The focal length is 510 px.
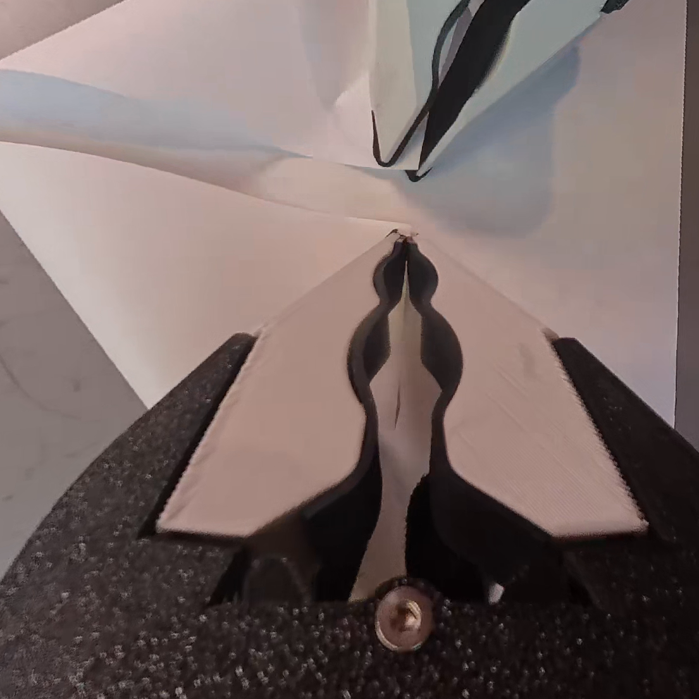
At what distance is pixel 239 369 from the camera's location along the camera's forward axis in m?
0.09

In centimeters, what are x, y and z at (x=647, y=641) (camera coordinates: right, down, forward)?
(3.0, 2.9, 5.1)

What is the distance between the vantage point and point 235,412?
8.5cm

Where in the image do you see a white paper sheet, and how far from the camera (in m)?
(122, 253), 0.149 m

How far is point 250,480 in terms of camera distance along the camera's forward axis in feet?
0.25

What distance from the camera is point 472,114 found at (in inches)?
5.08

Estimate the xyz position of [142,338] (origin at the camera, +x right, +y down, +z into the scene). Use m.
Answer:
(-0.055, -0.004, 0.148)

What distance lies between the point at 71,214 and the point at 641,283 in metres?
0.17

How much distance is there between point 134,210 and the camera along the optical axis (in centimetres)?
15.0

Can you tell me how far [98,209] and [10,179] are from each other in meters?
0.02

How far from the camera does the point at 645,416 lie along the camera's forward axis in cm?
7.7

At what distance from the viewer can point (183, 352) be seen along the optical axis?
0.486 feet

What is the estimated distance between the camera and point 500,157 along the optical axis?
15.6 centimetres

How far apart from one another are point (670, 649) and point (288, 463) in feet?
0.16
